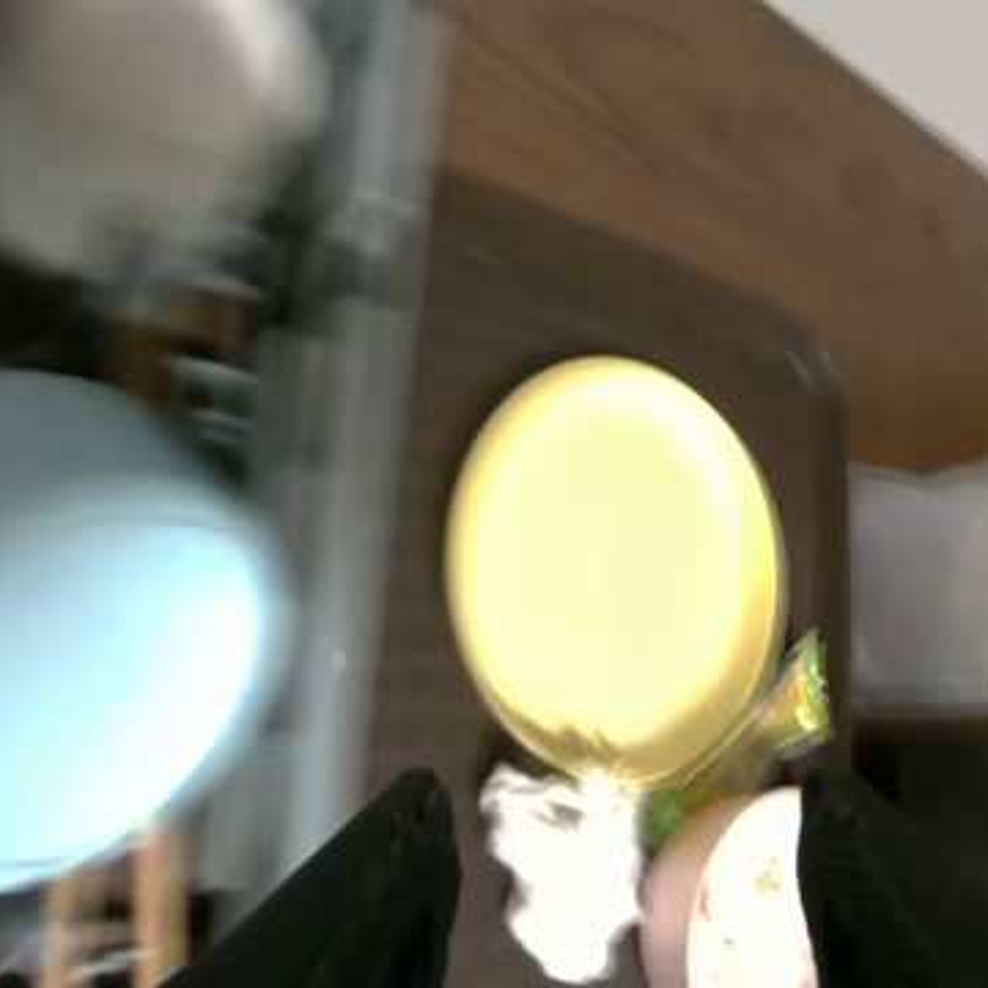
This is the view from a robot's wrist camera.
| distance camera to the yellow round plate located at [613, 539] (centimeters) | 41.0 |
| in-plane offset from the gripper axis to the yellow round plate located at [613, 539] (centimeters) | left by 0.1; down by 12.6 |
